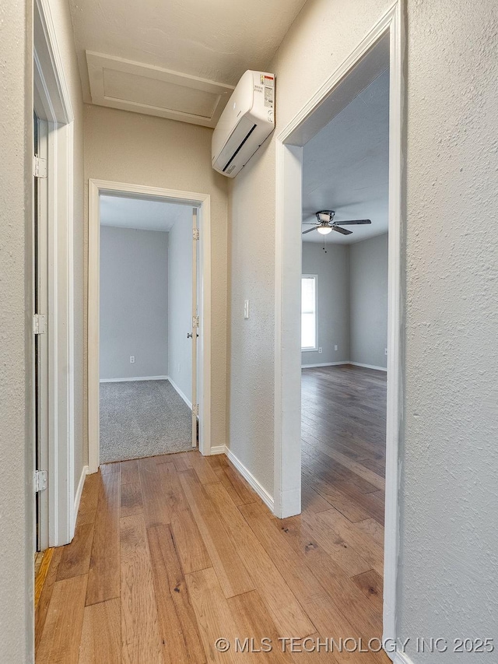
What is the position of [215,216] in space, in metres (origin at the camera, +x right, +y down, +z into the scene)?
(-0.27, -0.94, 2.70)

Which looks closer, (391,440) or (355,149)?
(391,440)

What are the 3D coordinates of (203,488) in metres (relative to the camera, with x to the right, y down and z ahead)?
(-0.30, 1.03, 2.19)

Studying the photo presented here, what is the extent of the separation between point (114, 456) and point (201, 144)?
2618 mm

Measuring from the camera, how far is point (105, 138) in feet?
7.93

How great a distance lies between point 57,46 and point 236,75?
1192 millimetres

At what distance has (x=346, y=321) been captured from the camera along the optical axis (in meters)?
7.84

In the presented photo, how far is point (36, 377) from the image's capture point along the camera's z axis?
1.62m

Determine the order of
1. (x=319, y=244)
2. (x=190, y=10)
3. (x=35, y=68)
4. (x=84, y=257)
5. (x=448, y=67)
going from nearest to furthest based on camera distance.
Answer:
(x=448, y=67)
(x=35, y=68)
(x=190, y=10)
(x=84, y=257)
(x=319, y=244)

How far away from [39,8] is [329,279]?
7056 mm

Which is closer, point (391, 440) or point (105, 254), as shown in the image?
point (391, 440)

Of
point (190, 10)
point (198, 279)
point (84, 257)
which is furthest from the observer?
point (198, 279)

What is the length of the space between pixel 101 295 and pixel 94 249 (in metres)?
3.44

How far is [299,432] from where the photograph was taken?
1896mm

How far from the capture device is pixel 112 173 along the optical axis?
95.7 inches

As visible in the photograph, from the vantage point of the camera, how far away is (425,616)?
98 centimetres

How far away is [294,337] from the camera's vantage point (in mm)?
1871

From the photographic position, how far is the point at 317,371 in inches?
270

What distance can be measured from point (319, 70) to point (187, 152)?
1392 mm

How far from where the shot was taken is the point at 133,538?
170 cm

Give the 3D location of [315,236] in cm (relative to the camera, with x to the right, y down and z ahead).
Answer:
(134, -193, 669)

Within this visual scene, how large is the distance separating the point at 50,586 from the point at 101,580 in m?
0.20

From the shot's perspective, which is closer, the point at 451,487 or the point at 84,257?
the point at 451,487
